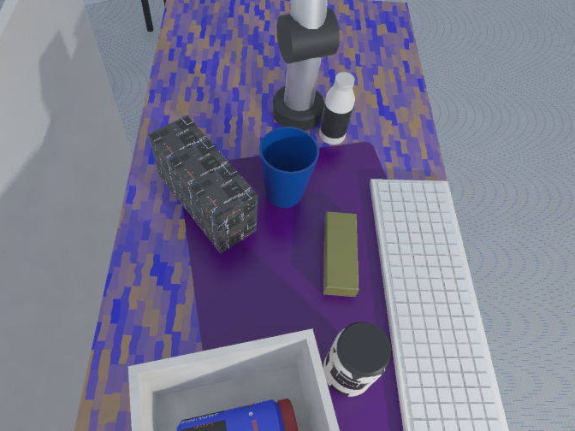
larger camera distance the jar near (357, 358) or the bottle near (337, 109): the bottle
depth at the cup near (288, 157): 29 inches
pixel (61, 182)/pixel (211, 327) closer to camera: pixel (211, 327)
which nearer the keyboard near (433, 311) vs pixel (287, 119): the keyboard near (433, 311)
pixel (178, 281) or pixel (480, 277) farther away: pixel (480, 277)
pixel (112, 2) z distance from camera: 83 inches
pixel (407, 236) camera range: 28 inches
